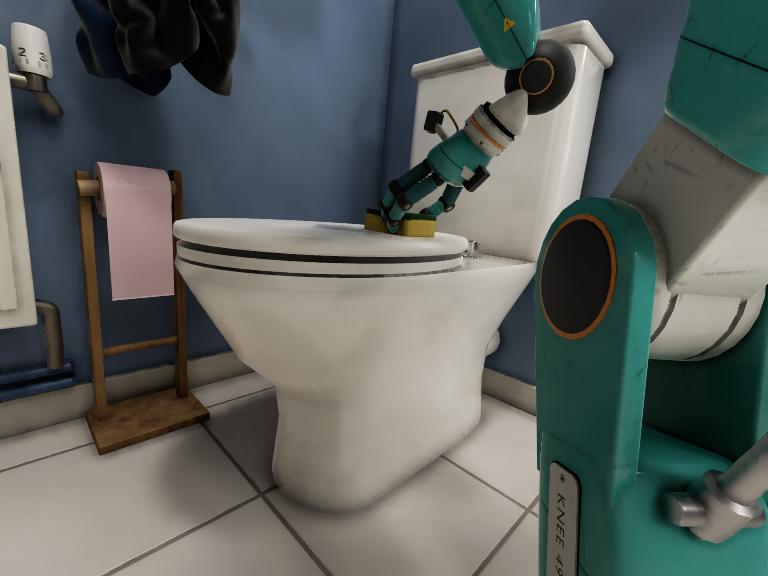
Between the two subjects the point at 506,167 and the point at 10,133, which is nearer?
the point at 10,133

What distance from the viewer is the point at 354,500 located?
0.563 m

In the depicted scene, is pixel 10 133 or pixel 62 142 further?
pixel 62 142

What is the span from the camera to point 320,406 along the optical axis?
52.5 cm

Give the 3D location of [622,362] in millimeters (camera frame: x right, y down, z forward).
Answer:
(126, 39, 195)

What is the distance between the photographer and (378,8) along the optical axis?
1.049 meters

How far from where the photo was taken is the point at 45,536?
483 mm

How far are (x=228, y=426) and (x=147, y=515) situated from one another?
22.6 cm

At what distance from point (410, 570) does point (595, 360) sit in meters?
0.429

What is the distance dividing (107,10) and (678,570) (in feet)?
2.769

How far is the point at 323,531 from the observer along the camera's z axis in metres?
0.527

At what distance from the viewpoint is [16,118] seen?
1.956ft

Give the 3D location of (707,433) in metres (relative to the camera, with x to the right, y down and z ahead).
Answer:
(0.200, 0.090, 0.228)

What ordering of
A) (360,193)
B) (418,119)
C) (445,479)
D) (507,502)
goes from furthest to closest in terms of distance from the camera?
(360,193), (418,119), (445,479), (507,502)

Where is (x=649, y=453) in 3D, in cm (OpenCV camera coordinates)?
(15.4, 9.6, 21.4)

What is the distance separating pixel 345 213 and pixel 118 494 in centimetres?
82.6

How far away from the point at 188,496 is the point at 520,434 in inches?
25.50

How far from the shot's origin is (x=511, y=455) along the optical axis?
2.409 ft

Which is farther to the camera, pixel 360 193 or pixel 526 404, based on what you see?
pixel 360 193

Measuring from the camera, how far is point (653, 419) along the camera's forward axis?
0.269 metres

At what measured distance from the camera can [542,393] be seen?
10.67 inches

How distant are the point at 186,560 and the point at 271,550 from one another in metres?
0.104

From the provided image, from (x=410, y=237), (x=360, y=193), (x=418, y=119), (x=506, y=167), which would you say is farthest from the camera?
(x=360, y=193)
